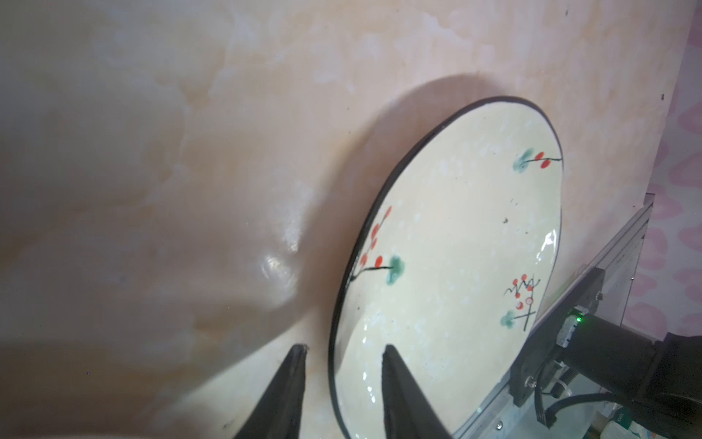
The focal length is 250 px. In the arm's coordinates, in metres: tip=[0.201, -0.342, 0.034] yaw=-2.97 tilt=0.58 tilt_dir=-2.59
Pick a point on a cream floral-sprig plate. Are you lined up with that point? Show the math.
Cream floral-sprig plate: at (455, 246)
Going straight down, the gripper lands at: (329, 338)
Offset right in the image ≈ 0.087 m
Offset up in the image ≈ 0.020 m
Image right, in the arm's axes = (cos(yaw), sin(yaw)) = (cos(-2.97), sin(-2.97)) = (-0.985, -0.171)
Image up, in the arm's axes = (-sin(yaw), cos(yaw)) = (0.171, -0.985)
Move = offset right * image right + offset up * image up = 0.087 * (-0.985, -0.171) + 0.020 * (0.171, -0.985) = (-0.082, -0.035) m
Goal = tip + move = (0.201, -0.342) + (-0.082, -0.035) = (0.119, -0.377) m
Distance to move = sqrt((-0.082)^2 + (-0.035)^2) = 0.089 m
Lined up (within 0.02 m)? 0.089 >= 0.02, so no
